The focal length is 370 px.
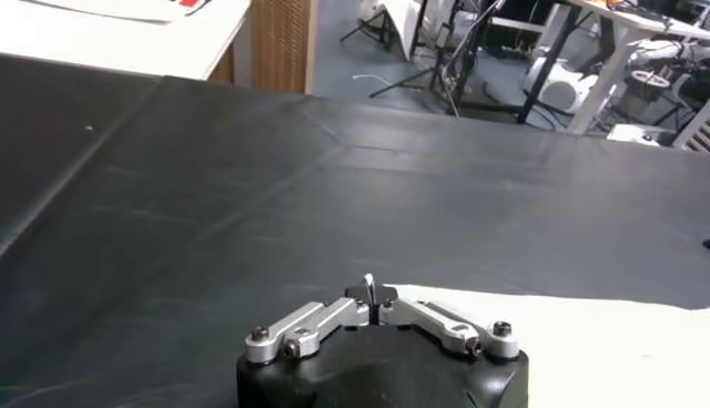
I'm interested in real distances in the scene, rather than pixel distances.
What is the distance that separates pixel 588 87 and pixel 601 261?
270.7 cm

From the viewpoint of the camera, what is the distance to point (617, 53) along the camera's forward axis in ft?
4.727

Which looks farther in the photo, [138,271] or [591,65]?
[591,65]

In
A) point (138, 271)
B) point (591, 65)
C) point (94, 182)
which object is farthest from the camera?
point (591, 65)

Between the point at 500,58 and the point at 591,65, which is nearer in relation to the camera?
the point at 591,65

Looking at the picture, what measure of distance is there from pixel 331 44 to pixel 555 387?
307.2 cm

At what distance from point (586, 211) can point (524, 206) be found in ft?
0.213

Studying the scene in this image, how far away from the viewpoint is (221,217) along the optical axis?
25.1 centimetres

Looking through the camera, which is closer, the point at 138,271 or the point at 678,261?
the point at 138,271

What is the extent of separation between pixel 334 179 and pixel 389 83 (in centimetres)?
235.8

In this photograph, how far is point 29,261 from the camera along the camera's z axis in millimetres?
201

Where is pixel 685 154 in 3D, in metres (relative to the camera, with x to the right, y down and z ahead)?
(0.424, -0.065, 0.464)

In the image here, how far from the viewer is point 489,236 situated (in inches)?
11.21

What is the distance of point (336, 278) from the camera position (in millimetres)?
230

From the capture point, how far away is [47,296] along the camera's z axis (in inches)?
7.43

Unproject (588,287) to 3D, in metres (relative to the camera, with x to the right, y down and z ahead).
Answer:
(0.169, 0.060, 0.263)

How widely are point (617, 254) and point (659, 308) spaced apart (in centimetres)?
5.2

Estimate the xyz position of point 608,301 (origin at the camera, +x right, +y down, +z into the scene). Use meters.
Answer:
(0.178, 0.067, 0.254)

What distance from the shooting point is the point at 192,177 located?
276mm

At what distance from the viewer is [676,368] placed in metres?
0.221

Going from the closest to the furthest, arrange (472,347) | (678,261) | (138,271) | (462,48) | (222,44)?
(472,347), (138,271), (678,261), (222,44), (462,48)

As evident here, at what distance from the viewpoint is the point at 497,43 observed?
356.5 cm

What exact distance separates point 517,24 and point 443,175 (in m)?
3.790
